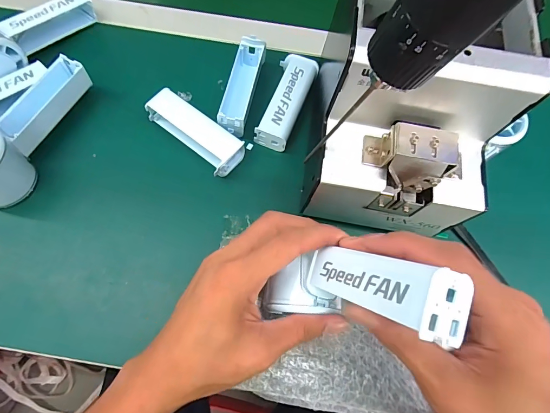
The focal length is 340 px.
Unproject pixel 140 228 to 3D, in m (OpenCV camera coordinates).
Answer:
(-0.124, 0.020, 0.304)

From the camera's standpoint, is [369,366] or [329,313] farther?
[369,366]

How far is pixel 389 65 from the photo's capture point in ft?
0.512

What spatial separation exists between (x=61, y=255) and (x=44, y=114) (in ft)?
0.428

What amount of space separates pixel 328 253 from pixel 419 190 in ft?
0.282

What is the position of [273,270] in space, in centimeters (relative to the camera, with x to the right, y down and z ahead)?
(-0.1, 4.1, 21.8)

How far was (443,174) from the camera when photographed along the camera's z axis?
250mm

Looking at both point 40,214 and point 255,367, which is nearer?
point 255,367

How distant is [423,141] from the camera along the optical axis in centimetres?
24.2

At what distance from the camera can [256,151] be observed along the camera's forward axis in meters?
0.343

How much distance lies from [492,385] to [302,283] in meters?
0.116

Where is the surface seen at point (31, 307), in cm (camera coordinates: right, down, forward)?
(-20.3, 8.4, 26.9)

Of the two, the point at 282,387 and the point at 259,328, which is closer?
the point at 259,328

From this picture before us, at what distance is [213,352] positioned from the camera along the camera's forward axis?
0.678 ft

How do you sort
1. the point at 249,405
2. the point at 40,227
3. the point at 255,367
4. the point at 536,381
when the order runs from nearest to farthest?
the point at 536,381
the point at 255,367
the point at 40,227
the point at 249,405

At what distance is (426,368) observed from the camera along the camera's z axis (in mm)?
187

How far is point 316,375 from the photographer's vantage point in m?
0.270

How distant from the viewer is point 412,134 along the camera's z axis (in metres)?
0.242

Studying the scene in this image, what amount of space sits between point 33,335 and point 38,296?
0.030 m

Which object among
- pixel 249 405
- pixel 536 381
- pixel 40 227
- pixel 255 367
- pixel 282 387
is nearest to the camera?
pixel 536 381

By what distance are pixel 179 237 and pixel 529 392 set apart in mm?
254

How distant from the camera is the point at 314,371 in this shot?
0.888ft

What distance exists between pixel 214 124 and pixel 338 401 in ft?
0.856
